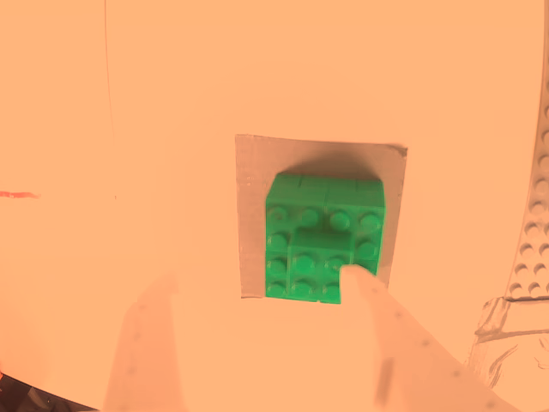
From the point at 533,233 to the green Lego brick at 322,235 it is 3 inches.
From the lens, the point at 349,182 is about 5 inches away.
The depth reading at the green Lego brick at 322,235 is 5 inches.
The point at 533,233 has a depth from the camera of 5 inches.
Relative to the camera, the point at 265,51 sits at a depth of 5 inches.
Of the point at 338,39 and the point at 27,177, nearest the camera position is the point at 338,39.
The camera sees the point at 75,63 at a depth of 5 inches.
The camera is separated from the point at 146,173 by 6 inches.
